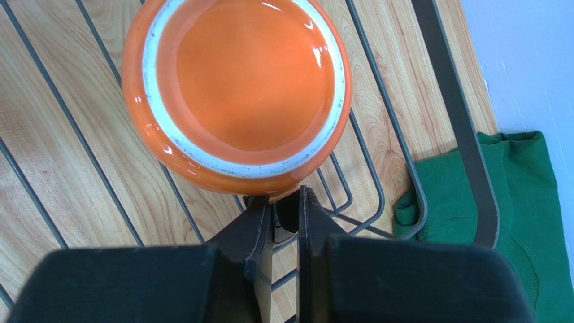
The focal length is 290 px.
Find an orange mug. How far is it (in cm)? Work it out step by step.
Pixel: (236, 71)
Opposite edges: (125, 99), (350, 99)
Apparent span = 350 - 125 = 225 px
Physical span ≈ 8.0 cm
Distance = focal length · physical span / apparent span = 290 · 8.0 / 225 = 10.3 cm
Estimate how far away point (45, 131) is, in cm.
16.4
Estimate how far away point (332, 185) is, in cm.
23.6
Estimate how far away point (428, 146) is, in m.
0.28
